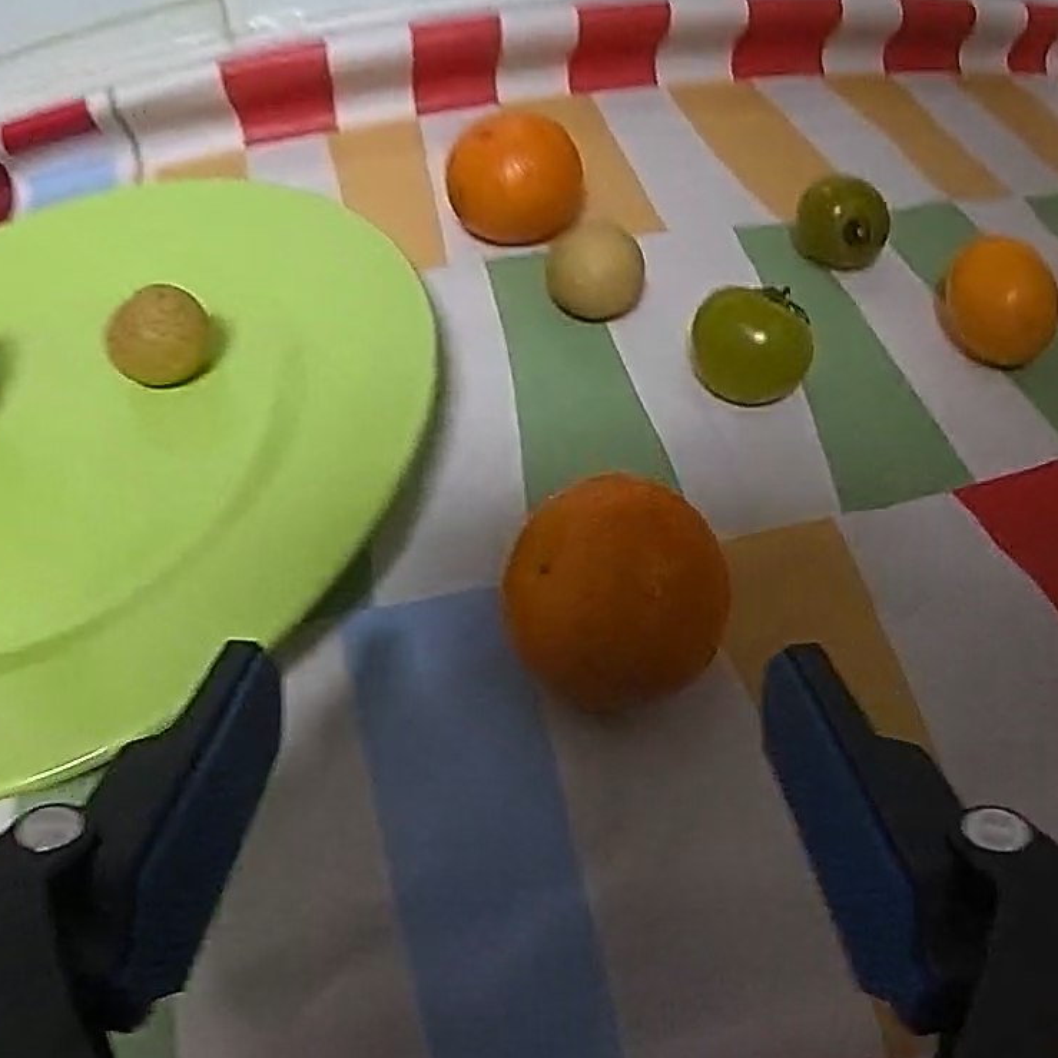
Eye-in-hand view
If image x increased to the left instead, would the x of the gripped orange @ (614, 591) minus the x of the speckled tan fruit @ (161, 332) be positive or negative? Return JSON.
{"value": "negative"}
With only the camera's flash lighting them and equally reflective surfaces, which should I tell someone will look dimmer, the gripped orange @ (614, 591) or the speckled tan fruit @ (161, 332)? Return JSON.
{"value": "the speckled tan fruit"}
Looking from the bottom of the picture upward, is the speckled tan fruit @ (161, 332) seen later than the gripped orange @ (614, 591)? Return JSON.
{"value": "yes"}
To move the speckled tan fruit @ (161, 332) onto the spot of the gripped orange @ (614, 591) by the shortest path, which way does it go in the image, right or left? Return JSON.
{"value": "right"}
